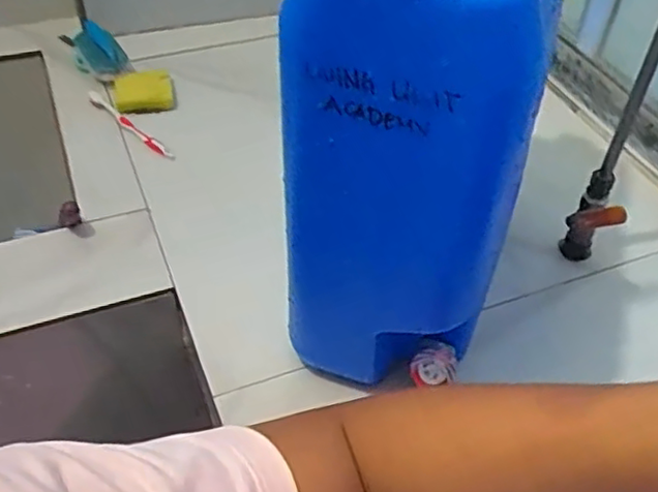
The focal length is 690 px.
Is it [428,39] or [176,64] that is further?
[176,64]

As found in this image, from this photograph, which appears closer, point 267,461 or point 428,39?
point 267,461

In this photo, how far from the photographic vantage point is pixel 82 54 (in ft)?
3.35

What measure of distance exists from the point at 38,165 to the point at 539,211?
78.8cm

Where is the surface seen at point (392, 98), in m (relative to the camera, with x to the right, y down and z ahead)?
(0.038, -0.088, 0.412)

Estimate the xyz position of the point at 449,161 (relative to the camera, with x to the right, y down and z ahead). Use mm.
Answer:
(77, -54, 440)

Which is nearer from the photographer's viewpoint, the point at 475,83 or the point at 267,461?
the point at 267,461

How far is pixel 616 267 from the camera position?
30.24 inches

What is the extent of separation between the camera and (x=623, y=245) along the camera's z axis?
78.6cm

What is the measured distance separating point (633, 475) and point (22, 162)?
1.08 m

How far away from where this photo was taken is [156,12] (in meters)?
1.23

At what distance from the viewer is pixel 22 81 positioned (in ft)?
3.43

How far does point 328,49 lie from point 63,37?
75.8 cm

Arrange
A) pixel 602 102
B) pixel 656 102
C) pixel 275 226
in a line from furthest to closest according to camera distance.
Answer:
pixel 275 226 > pixel 602 102 > pixel 656 102

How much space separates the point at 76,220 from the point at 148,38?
0.41 meters

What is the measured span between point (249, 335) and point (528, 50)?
2.789 ft

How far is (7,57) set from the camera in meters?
1.03

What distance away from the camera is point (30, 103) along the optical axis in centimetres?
105.8

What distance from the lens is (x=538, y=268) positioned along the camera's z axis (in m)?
0.74

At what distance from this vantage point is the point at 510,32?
38.1 cm

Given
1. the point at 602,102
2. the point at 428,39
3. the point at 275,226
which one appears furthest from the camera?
the point at 275,226

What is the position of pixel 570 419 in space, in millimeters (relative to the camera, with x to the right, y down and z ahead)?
(90, 65, 259)

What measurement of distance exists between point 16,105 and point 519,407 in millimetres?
1011
